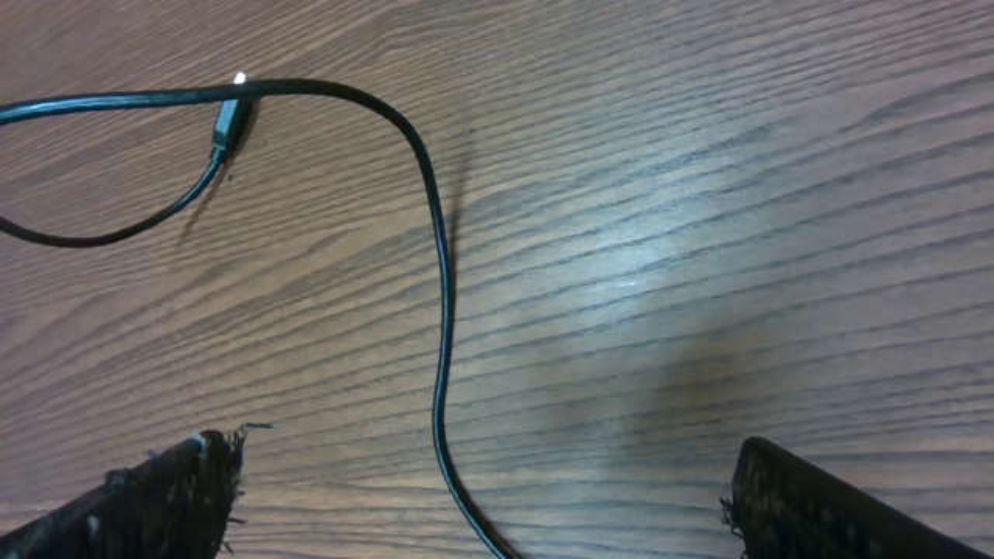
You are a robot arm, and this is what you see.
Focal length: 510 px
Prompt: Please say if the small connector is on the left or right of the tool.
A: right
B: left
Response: B: left

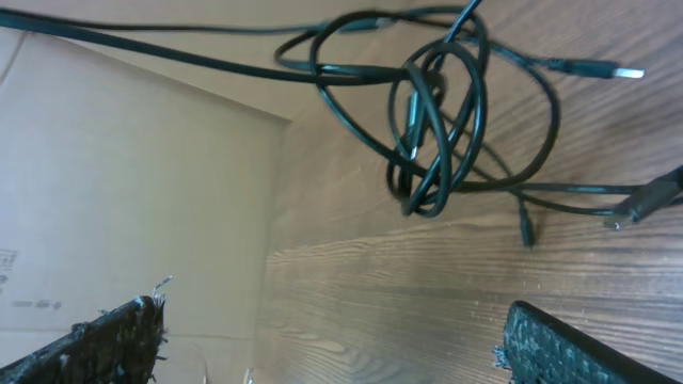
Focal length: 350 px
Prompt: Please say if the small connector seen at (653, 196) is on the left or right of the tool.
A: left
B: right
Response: B: right

